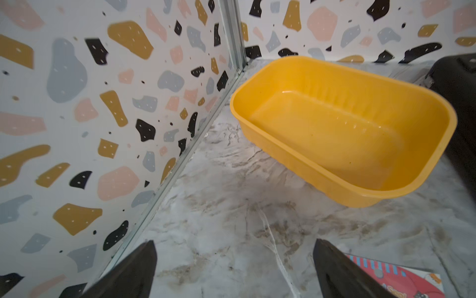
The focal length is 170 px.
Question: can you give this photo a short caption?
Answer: gripper over a marbled surface with a yellow bin

Question: Teleop check — nudging the hand 10 cm forward, would it still be short of the yellow storage box @ (335, 134)? Yes or no?
Answer: Yes

Question: Which side would I find the yellow storage box @ (335, 134) on relative to my fingers, left or right?
Answer: Right

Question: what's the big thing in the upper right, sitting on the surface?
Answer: an empty yellow plastic bin

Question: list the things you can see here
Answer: yellow bin, gripper fingers, thin whitish strip, reddish flat item, dark object at the right edge, speckled walls, marbled surface

